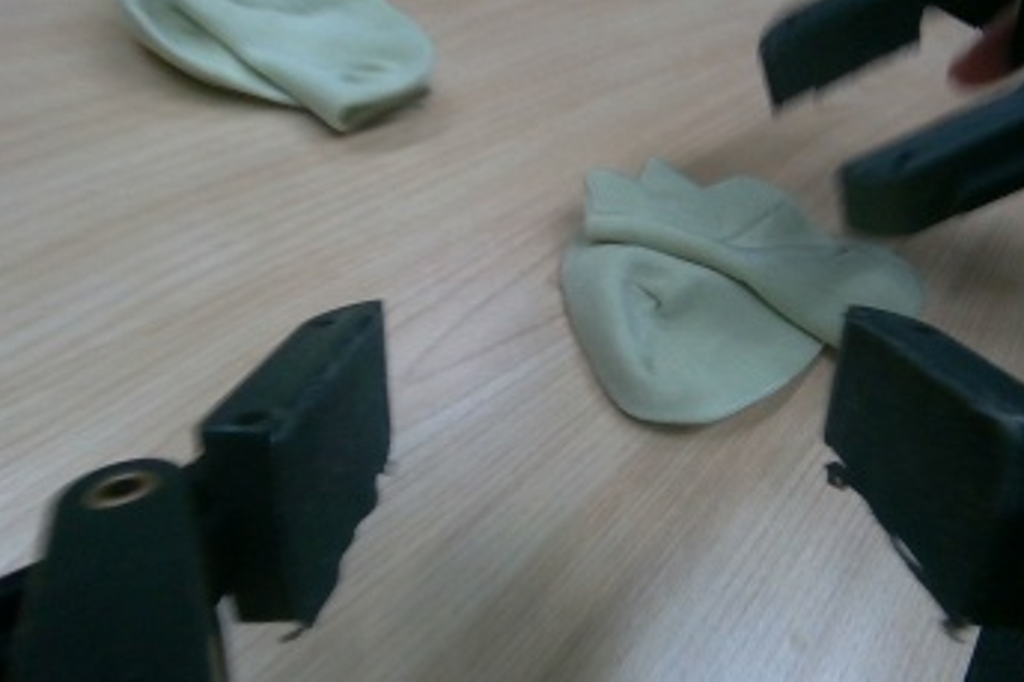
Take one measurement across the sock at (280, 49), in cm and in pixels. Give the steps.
Real span ≈ 8.0 cm
Edges: (153, 49), (430, 49)
Span in the image = 430 − 153 = 277 px
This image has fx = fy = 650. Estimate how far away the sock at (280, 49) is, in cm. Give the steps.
Depth = focal length × real span / span in the image = 650 × 8.0 / 277 = 18.8 cm
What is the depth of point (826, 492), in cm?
15.2
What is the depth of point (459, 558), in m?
0.122
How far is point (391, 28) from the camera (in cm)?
21.1
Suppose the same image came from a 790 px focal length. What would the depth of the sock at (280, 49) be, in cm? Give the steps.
Depth = focal length × real span / span in the image = 790 × 8.0 / 277 = 22.8 cm
